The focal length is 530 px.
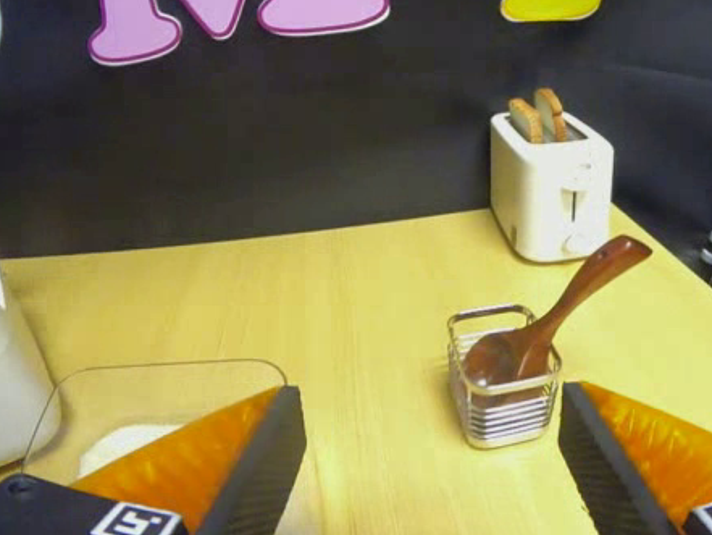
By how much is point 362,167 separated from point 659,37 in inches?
19.20

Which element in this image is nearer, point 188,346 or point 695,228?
point 188,346

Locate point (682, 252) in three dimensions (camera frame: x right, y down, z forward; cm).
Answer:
(58.2, -0.7, 80.8)

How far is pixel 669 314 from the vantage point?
505 millimetres

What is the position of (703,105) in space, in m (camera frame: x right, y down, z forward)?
(0.533, -0.262, 0.634)

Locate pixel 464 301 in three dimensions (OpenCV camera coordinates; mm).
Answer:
(126, 47, 603)

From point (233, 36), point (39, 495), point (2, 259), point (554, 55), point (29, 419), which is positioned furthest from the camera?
point (2, 259)

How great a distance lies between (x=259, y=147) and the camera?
655 mm

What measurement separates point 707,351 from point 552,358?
22.1 cm

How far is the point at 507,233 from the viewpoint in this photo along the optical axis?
0.689m

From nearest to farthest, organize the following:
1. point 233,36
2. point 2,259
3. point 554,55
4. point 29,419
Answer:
1. point 29,419
2. point 233,36
3. point 554,55
4. point 2,259

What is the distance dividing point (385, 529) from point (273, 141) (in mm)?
523

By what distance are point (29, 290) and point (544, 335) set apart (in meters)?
0.711

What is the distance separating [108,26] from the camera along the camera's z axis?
47.9 centimetres

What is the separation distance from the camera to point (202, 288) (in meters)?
0.676

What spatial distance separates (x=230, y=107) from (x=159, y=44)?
12.9 cm

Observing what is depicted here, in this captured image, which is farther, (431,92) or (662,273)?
(431,92)

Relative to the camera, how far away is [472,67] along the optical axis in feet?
2.026

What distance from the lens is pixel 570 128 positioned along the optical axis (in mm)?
642

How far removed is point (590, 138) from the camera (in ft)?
1.961

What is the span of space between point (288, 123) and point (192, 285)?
27.6cm

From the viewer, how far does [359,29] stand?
0.552 meters

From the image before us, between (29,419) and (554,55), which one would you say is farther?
(554,55)
